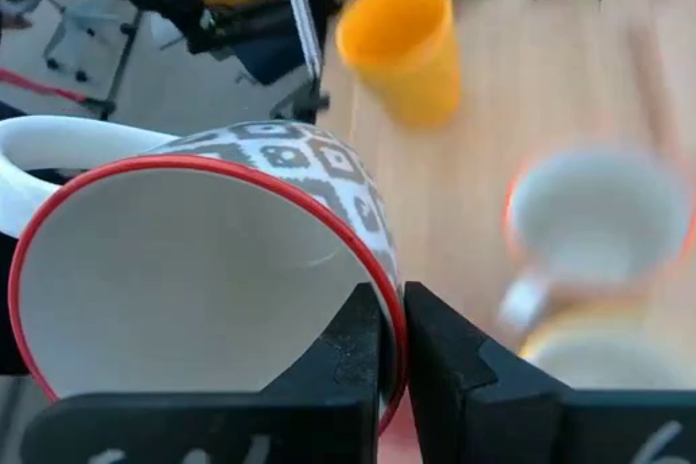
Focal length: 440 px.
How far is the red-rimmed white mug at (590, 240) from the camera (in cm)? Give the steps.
True size ~ 8.0 cm
Edges: (558, 152), (611, 296)
Apparent size = sqrt((611 - 558)**2 + (296 - 152)**2) = 153 px
Depth = focal length * true size / apparent size = 440 * 8.0 / 153 = 23.0 cm
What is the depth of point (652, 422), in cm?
3.5
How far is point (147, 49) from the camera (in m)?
2.346
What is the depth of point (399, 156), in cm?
38.7
